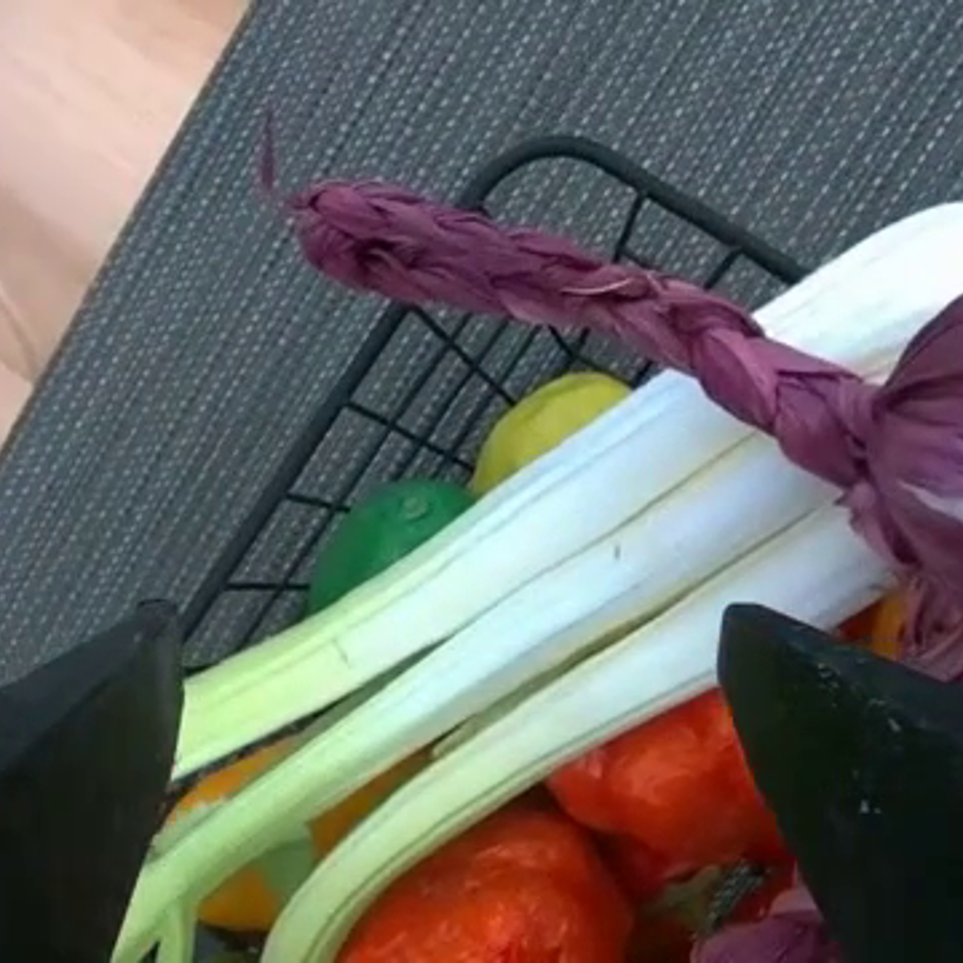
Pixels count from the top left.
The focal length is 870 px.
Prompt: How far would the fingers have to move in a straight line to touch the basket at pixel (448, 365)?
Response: roughly 23.2cm

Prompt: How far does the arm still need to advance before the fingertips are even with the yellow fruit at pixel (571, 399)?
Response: roughly 16.3cm

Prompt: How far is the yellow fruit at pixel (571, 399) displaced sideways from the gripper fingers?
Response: 4.6cm right

